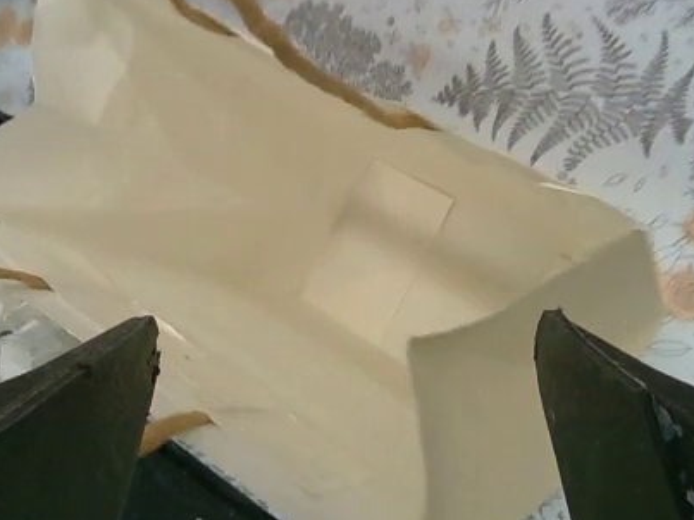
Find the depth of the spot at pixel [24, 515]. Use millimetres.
About 91 mm from the camera.

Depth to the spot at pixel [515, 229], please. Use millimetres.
That's 413 mm.

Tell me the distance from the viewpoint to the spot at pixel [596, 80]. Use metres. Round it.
I'd say 0.41 m.

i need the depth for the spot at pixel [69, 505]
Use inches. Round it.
Depth: 4 in.

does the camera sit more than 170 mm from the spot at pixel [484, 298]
yes

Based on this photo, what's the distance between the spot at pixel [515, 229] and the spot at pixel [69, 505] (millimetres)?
Around 346 mm, point to point.

